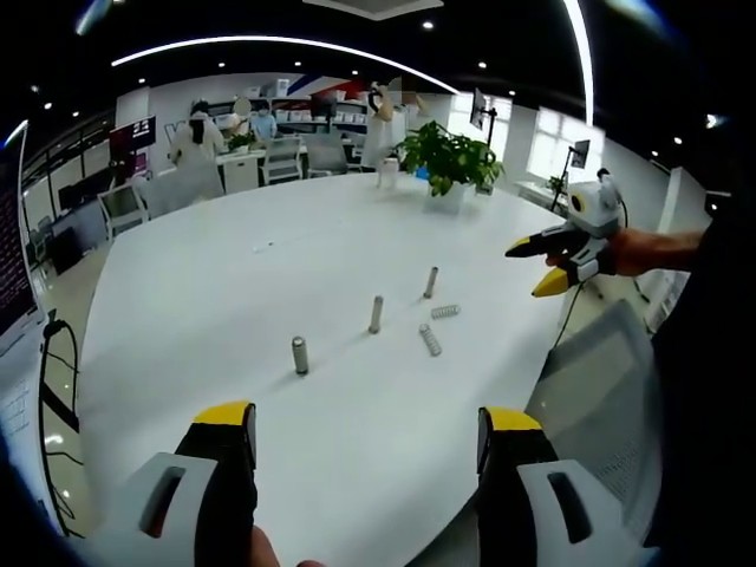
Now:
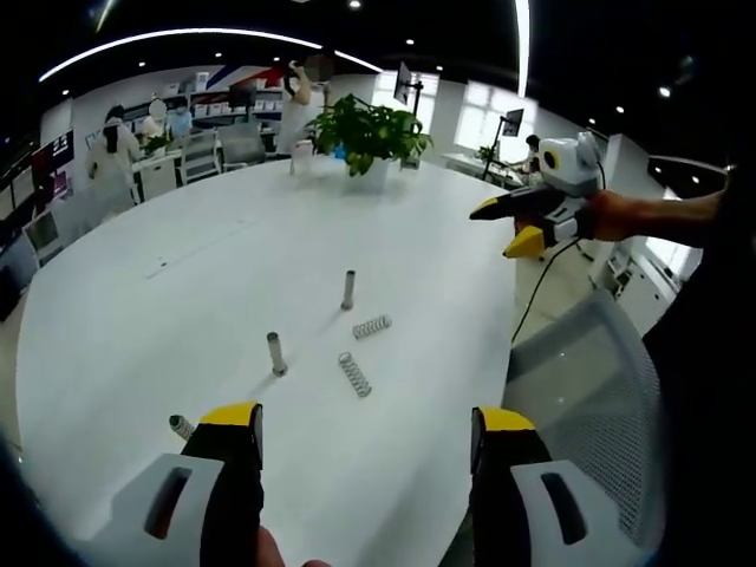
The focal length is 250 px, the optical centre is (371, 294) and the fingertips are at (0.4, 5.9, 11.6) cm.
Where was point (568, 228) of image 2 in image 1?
[590, 269]
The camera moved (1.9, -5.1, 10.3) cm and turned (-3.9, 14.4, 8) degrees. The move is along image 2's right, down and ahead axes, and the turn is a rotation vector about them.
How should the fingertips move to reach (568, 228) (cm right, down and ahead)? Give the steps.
Same point in image 1: (590, 269)
Lens distortion: too large to triangulate
Estimated depth ≈ 20.5 cm
Right of the camera ≈ 21.6 cm
Down from the camera ≈ -7.3 cm
Offset = (right, down, depth) - fingertips = (21.6, -7.3, 20.5) - (0.4, 5.9, 11.6) = (21.2, -13.2, 8.9) cm
If I closed now, would that point be between the fingertips? no
